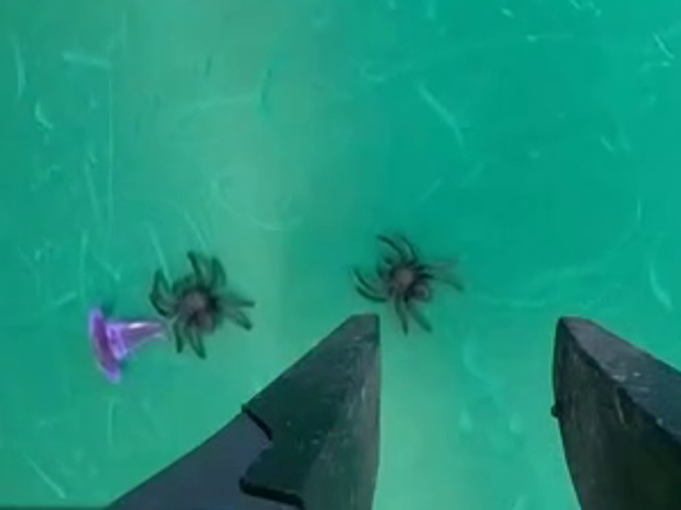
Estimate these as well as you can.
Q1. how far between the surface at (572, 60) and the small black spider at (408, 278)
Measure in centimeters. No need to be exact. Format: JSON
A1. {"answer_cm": 9}

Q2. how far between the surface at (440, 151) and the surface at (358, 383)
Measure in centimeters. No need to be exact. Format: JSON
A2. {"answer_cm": 16}

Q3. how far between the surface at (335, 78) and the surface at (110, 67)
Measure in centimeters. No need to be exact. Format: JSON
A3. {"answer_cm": 7}

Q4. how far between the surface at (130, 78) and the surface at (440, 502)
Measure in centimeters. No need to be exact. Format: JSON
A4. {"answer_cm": 17}

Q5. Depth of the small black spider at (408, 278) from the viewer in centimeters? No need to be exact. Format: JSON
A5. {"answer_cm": 24}

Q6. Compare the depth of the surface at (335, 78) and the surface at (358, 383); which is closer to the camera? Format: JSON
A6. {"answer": "surface at (358, 383)"}

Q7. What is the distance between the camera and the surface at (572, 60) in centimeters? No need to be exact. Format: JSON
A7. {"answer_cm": 23}

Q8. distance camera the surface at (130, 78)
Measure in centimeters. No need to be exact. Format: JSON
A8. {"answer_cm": 25}

